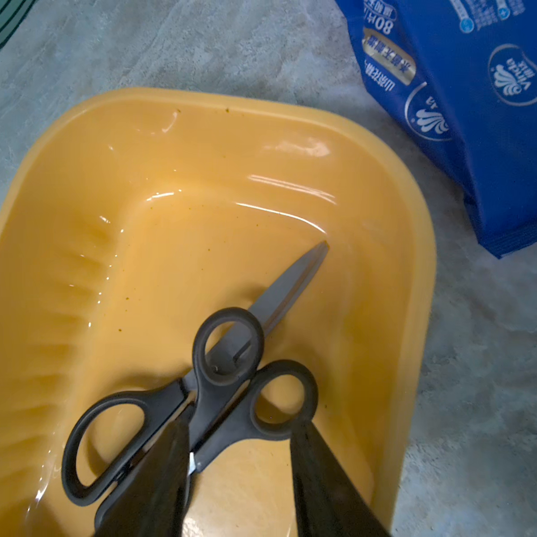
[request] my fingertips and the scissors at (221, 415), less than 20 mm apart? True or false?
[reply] False.
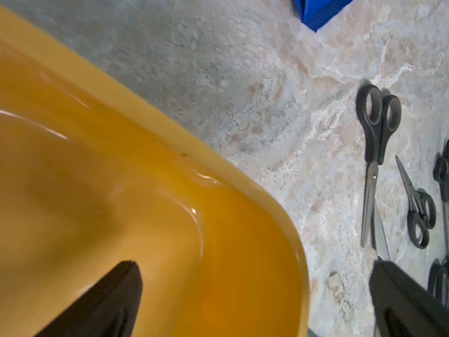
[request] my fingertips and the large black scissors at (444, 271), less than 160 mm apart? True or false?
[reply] False.
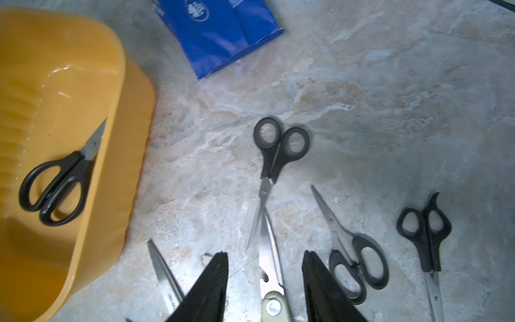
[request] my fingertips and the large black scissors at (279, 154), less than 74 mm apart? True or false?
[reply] False.
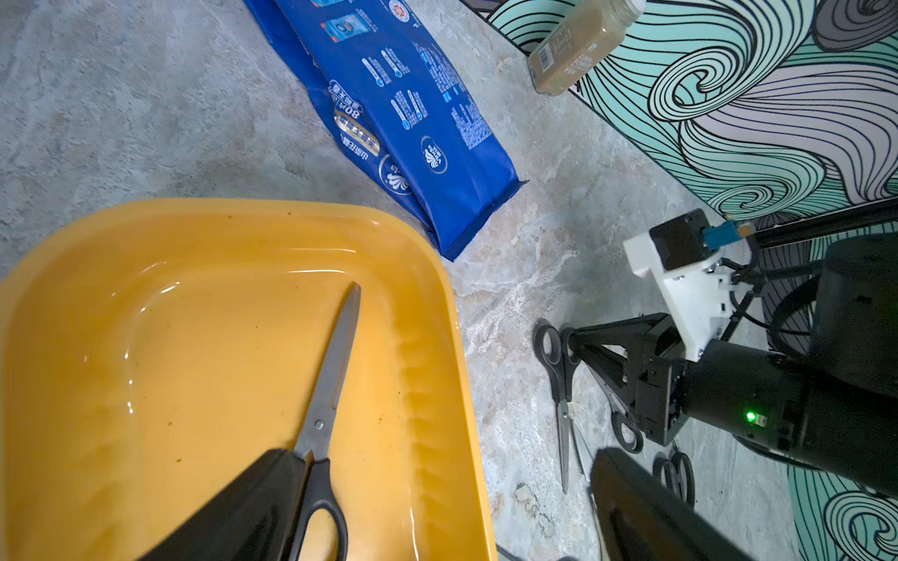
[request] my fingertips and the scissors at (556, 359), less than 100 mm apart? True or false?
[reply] False.
